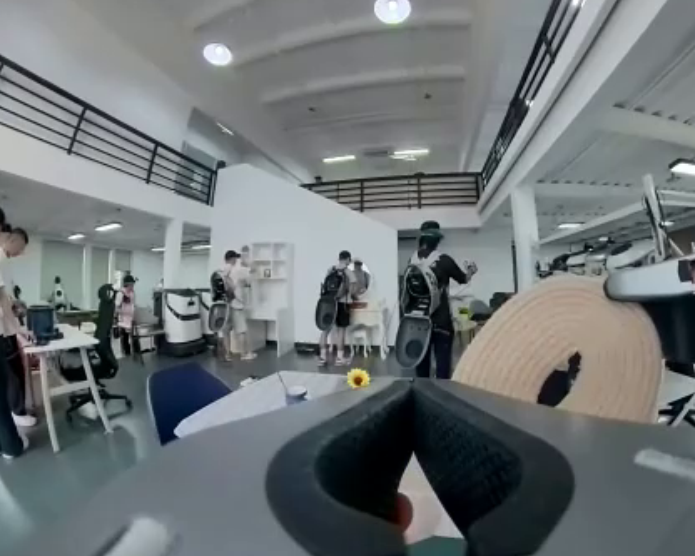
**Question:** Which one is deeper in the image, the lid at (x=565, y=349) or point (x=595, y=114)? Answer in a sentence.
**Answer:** Checking point (x=595, y=114) against the lid at (x=565, y=349), the farther from the camera turns out to be point (x=595, y=114).

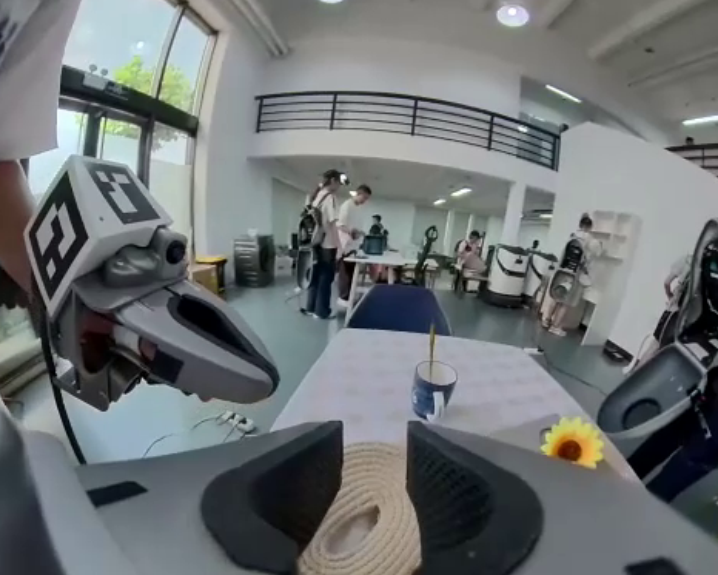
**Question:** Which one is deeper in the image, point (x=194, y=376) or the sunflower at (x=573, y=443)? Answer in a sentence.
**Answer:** Checking the sunflower at (x=573, y=443) against point (x=194, y=376), the farther from the camera turns out to be the sunflower at (x=573, y=443).

